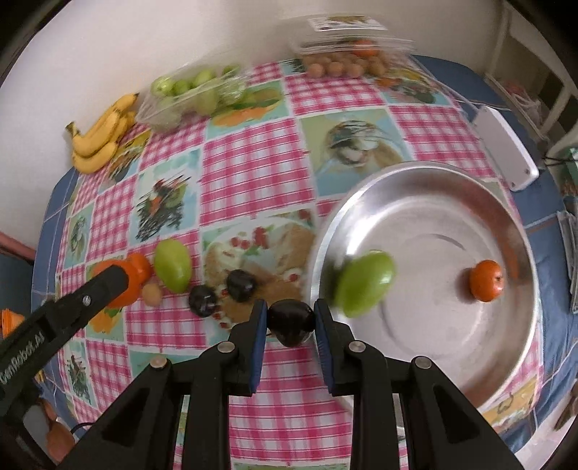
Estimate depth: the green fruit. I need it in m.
The green fruit sits about 0.147 m away.
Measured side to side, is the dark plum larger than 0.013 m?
yes
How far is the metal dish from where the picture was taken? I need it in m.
About 0.163 m.
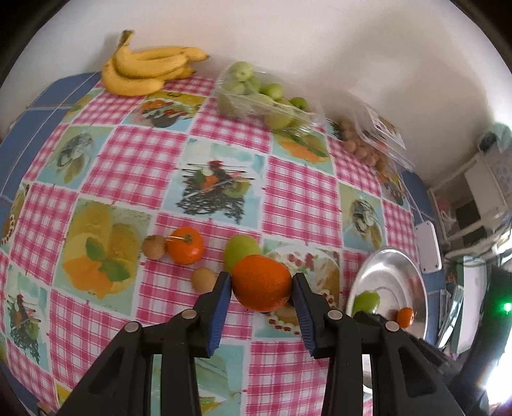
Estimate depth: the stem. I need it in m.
The stem sits about 0.173 m away.
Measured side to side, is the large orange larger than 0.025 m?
yes
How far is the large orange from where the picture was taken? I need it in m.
About 0.108 m.
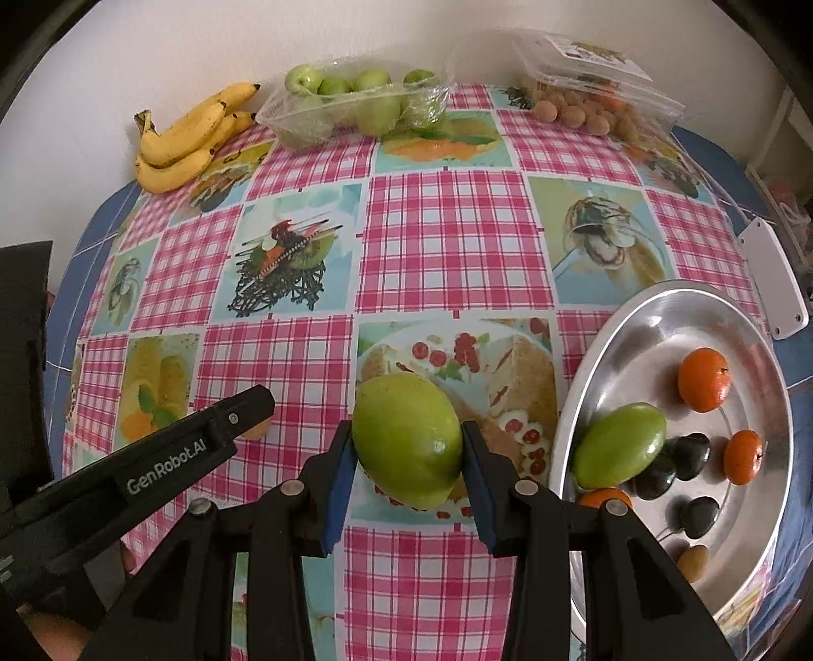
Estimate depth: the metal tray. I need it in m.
The metal tray sits about 0.140 m away.
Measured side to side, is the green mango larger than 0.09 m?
no
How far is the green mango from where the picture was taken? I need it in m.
About 0.094 m.
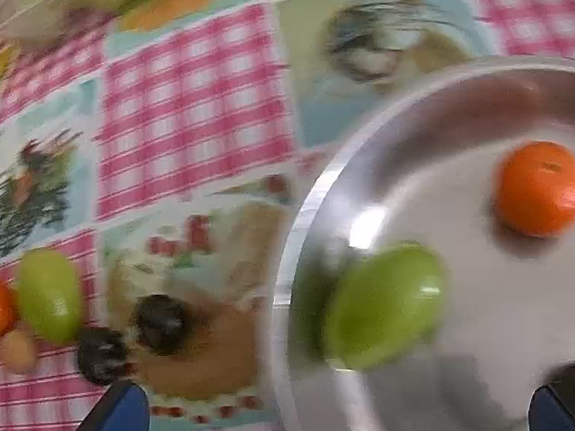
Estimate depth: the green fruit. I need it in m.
The green fruit sits about 0.161 m away.
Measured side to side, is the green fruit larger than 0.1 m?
no
